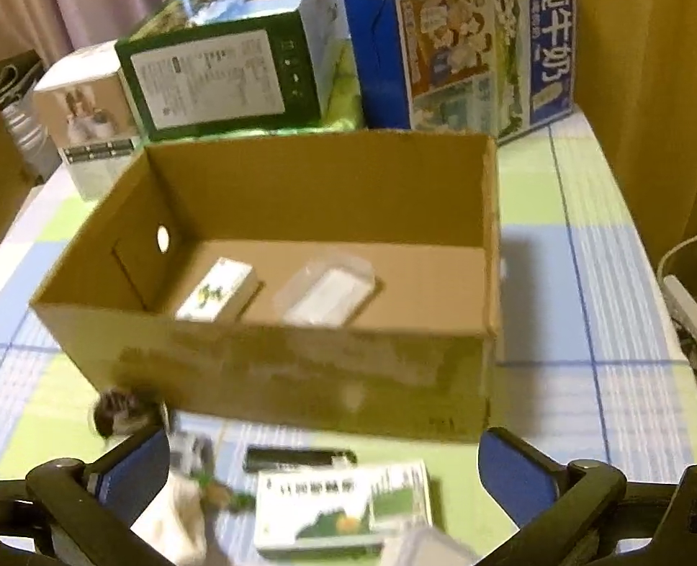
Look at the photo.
The estimated depth of the point at (x=119, y=212) from the camera is 0.462 metres.
Along the optical axis, the point at (x=654, y=57) is offset behind the point at (x=498, y=371) by 0.221 metres.
The offset in depth of the point at (x=177, y=251) relative to the point at (x=603, y=516) is 0.492 metres.
From the lens, the point at (x=631, y=168) is about 0.779 metres away.
Straight-line distance, the point at (x=654, y=57) to the point at (x=631, y=168): 0.196 metres.
Along the camera's viewing axis, the point at (x=544, y=89) is 0.619 metres out.
As the crow flies, the point at (x=177, y=251) to the point at (x=603, y=516) is 0.547 metres.
